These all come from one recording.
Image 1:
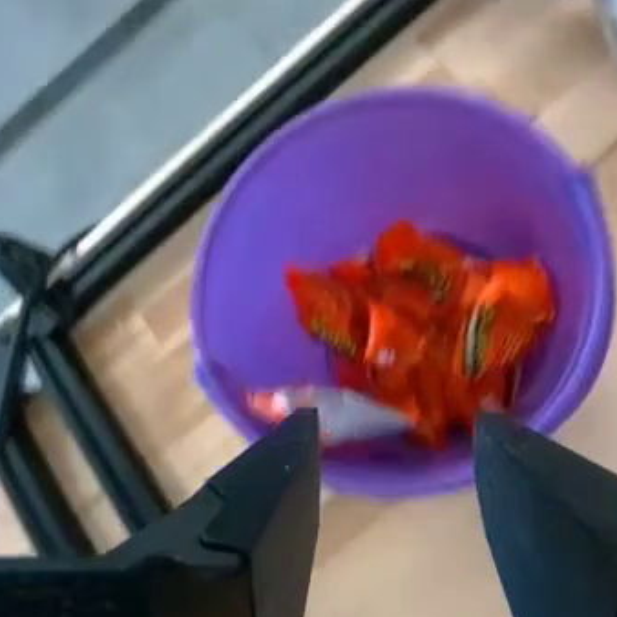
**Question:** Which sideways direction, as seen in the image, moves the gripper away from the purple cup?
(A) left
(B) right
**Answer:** (A) left

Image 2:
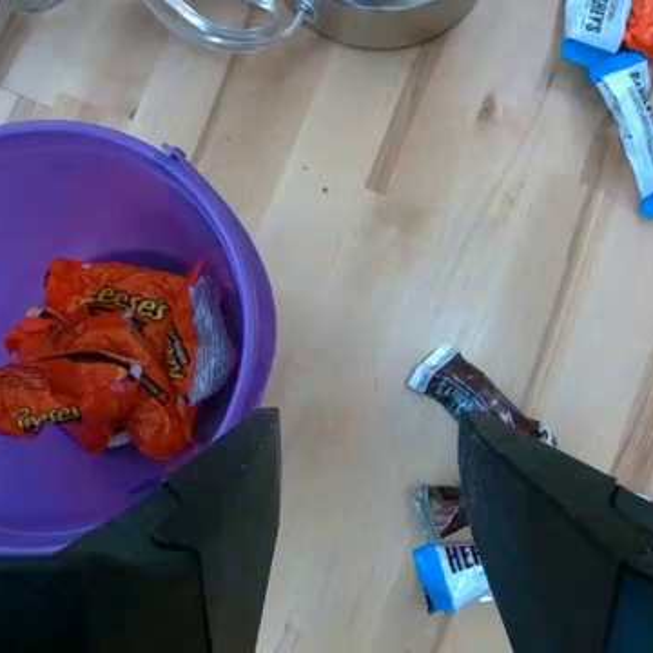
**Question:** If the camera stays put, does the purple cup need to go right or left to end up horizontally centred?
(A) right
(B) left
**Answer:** (A) right

